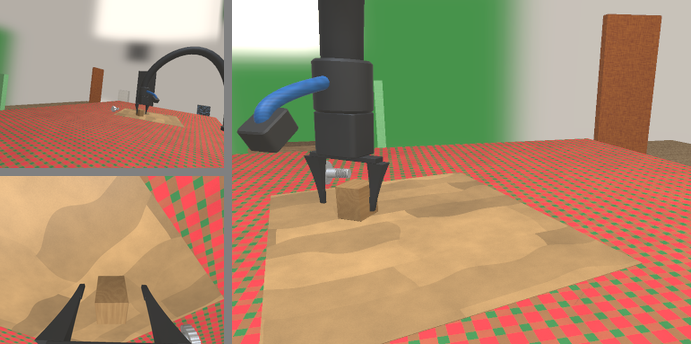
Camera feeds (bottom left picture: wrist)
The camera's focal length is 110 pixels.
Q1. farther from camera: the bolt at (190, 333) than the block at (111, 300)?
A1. yep

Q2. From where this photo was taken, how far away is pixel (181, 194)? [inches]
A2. 3.8 in

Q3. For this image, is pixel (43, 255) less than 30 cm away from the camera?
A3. yep

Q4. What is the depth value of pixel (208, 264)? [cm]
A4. 13.8 cm

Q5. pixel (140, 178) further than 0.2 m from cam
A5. nope

